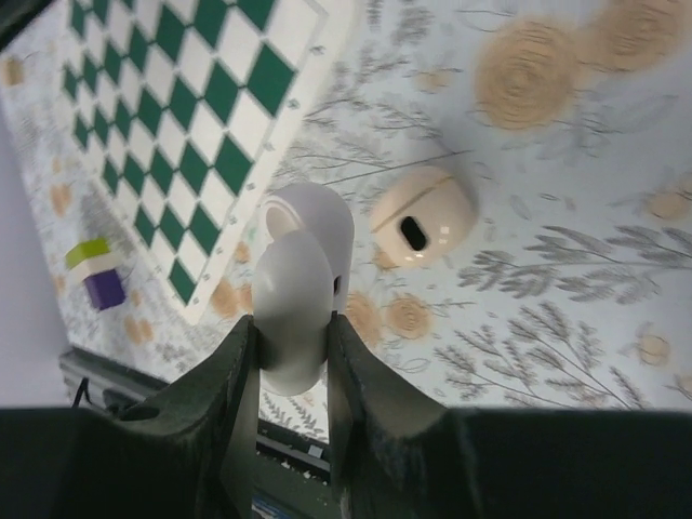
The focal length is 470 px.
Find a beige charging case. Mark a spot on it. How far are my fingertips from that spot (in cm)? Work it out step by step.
Where the fingertips would meet: pixel (292, 322), depth ≈ 14.9 cm
Beige charging case: pixel (423, 215), depth ≈ 23.0 cm
Ahead = object depth - fingertip depth = 23.0 - 14.9 = 8.1 cm
Right of the fingertips ≈ 6.4 cm
Down from the fingertips ≈ -4.2 cm
Total distance = √(ahead² + right² + down²) = √(8.1² + 6.4² + (-4.2)²) = 11.1 cm
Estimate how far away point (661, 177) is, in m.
0.181
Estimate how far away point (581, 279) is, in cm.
21.0
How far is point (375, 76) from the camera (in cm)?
25.4
